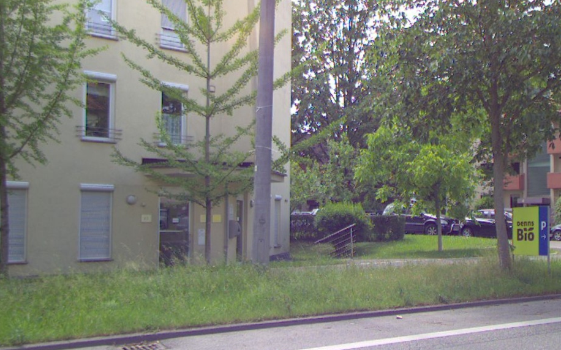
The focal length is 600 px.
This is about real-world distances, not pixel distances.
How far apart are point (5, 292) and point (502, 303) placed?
24.9 feet

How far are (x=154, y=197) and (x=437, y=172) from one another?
27.9 feet

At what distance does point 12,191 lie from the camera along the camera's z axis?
53.7ft

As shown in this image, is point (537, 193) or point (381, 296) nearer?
point (381, 296)

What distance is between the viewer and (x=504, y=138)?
12415 mm

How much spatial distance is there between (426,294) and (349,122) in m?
32.0

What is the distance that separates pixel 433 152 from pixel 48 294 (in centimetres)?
1225

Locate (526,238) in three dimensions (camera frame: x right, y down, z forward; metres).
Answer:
(5.31, 1.32, 12.67)

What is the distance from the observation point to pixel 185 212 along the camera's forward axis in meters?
19.0

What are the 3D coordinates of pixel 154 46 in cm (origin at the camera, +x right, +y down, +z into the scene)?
(-378, -375, 1859)

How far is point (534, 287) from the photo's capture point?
420 inches

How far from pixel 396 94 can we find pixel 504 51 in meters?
2.53

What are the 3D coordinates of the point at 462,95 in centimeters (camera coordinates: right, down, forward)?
(373, -156, 1216)

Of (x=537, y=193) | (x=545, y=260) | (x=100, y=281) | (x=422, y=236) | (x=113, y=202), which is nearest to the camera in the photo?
(x=100, y=281)

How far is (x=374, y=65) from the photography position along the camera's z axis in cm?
1251

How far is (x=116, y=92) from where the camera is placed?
1783 centimetres

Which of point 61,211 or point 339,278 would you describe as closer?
point 339,278

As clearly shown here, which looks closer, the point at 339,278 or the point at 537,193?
the point at 339,278

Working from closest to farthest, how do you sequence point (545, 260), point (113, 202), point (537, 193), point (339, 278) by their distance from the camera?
point (339, 278) → point (545, 260) → point (113, 202) → point (537, 193)

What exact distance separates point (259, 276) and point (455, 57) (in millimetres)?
5524

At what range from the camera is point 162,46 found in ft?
61.2

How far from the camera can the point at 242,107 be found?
62.2 feet

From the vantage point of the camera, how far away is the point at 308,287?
966 centimetres
